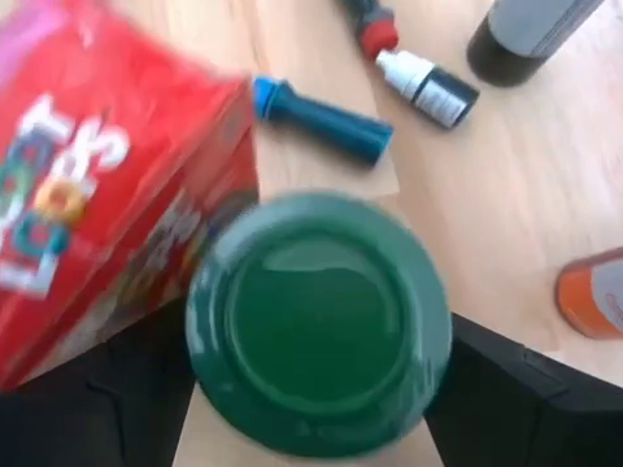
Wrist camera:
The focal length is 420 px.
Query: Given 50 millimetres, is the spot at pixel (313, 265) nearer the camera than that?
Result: No.
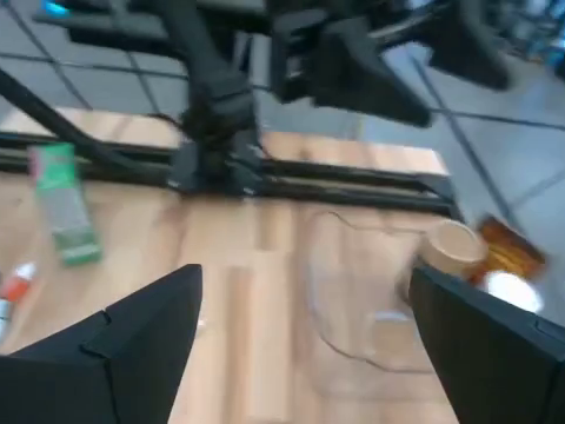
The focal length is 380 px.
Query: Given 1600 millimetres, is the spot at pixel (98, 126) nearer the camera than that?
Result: Yes.
